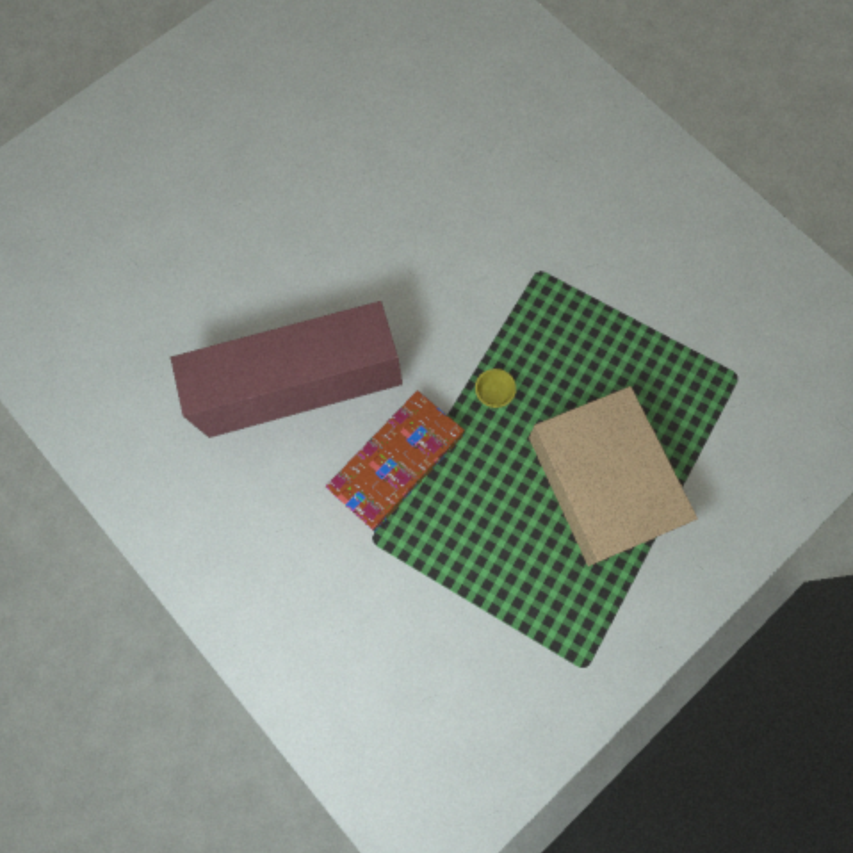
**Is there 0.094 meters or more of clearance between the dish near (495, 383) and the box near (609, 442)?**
No

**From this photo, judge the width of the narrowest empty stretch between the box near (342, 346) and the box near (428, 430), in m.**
0.025 meters

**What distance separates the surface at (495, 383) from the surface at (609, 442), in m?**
0.170 meters

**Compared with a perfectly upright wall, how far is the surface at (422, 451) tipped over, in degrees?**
90°

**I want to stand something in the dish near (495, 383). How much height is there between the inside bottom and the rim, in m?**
0.015 meters

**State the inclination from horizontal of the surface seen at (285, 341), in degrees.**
0°

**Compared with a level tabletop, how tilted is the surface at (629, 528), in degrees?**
0°

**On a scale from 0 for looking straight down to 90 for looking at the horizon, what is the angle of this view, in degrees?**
17°

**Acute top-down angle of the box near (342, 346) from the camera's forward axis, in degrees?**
79°

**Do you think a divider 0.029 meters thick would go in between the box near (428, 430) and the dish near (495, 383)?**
Yes

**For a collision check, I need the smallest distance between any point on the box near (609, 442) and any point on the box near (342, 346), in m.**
0.179 meters

